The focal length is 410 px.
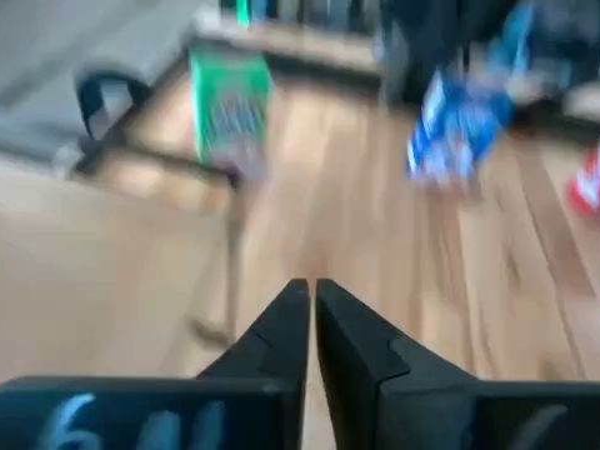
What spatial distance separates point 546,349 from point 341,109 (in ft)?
1.31

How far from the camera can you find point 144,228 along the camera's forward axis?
0.674ft

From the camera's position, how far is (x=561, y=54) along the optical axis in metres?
0.27

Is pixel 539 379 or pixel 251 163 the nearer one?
pixel 539 379

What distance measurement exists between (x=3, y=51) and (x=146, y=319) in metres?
2.61

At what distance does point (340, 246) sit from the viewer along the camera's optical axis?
16.39 inches

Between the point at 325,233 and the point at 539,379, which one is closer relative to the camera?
the point at 539,379

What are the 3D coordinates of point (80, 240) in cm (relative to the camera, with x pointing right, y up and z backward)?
(-10.8, -0.8, -19.4)

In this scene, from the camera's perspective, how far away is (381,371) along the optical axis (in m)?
0.06

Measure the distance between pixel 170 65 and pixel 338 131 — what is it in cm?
26.8

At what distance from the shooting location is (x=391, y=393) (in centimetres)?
5.6

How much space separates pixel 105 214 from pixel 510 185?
1.624 ft

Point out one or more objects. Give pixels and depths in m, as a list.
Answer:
- green box (230, 106): 0.402 m

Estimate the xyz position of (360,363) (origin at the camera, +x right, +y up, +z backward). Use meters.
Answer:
(0.010, -0.023, -0.067)

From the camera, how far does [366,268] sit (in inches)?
15.83

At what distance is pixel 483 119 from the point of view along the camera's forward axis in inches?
17.26

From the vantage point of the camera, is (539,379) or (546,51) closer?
(546,51)

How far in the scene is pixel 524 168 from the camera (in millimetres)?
565
